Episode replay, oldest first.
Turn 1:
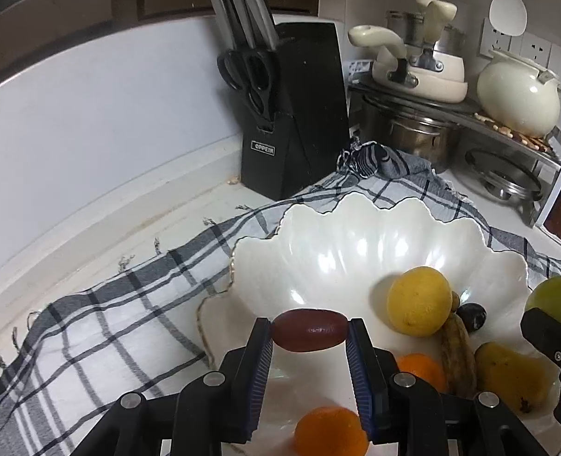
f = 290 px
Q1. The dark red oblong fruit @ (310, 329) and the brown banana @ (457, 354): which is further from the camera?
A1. The brown banana is further away.

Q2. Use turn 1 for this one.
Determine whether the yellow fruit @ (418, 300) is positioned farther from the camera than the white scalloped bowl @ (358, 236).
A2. No

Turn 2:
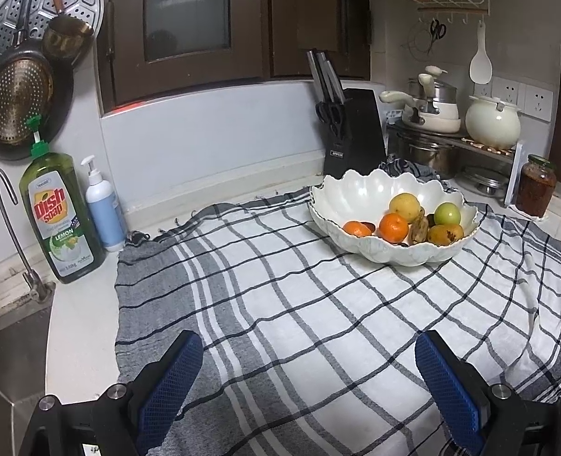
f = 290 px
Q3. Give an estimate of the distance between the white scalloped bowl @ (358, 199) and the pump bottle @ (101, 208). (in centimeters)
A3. Roughly 48.5 centimetres in a straight line.

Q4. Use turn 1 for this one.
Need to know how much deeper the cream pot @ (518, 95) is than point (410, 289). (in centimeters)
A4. 9.0 centimetres behind.

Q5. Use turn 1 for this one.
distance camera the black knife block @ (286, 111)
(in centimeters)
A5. It's 31.2 centimetres away.

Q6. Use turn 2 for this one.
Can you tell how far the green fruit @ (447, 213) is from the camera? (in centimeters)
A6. Maybe 41.1 centimetres.

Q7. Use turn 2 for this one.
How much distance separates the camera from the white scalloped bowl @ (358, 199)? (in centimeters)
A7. Around 53.7 centimetres.

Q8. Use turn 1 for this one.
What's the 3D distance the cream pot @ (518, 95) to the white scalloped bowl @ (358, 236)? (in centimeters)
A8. Best guess: 35.8 centimetres.

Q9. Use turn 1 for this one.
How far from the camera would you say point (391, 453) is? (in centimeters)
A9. Its depth is about 13.9 centimetres.

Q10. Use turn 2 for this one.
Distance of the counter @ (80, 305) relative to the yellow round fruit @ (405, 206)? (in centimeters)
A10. They're about 56.6 centimetres apart.

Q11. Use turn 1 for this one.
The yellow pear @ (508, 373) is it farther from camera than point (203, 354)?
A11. No

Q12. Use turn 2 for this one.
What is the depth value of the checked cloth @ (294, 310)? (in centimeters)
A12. I'd say 33.2 centimetres.

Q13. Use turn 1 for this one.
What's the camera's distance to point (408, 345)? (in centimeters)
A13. Maybe 20.5 centimetres.

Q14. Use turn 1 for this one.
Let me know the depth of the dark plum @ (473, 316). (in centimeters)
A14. Estimated at 19.7 centimetres.

